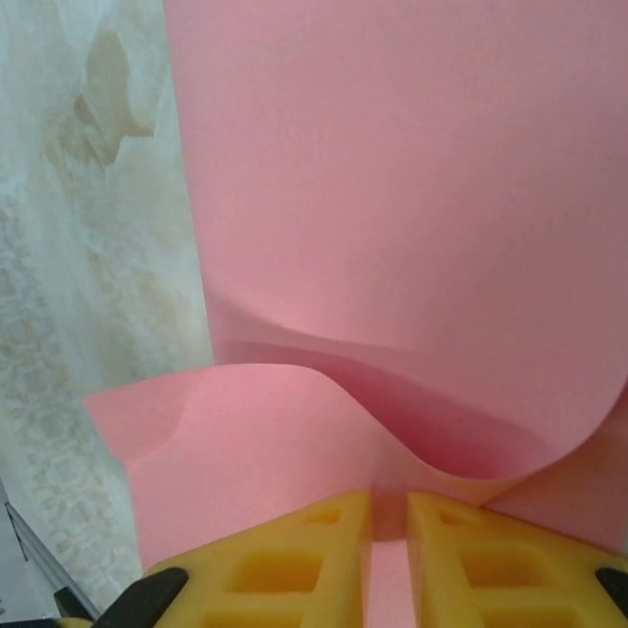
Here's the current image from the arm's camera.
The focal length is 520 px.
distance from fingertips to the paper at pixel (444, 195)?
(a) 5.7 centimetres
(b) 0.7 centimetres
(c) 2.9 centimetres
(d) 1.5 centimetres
a
